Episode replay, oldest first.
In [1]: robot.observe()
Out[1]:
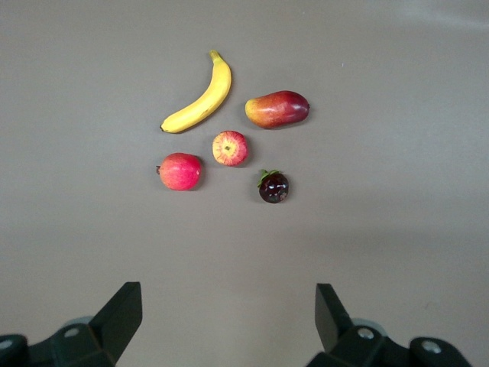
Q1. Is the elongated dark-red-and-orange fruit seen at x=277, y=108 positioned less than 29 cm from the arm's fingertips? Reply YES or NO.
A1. NO

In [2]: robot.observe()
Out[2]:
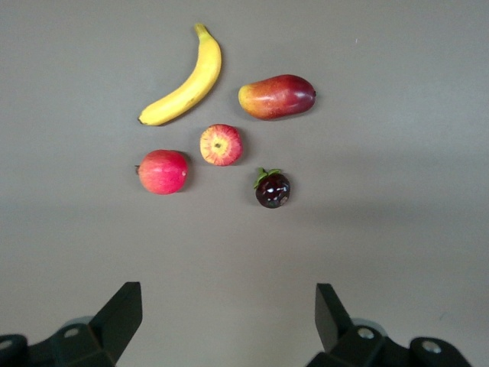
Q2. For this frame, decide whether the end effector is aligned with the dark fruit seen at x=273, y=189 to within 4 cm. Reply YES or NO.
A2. NO

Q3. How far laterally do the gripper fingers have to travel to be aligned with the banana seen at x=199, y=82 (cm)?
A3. left by 6.7 cm

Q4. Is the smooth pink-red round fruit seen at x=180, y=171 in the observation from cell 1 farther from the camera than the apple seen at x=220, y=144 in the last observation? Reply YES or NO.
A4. YES

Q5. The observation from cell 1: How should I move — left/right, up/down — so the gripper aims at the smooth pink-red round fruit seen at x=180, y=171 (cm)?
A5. left by 11.6 cm / up by 5.6 cm

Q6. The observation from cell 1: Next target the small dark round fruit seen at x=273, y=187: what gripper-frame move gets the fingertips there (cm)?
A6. right by 6.0 cm / up by 2.5 cm / forward by 40.7 cm

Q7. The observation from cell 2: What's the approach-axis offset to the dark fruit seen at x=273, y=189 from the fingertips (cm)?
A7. 32.4 cm

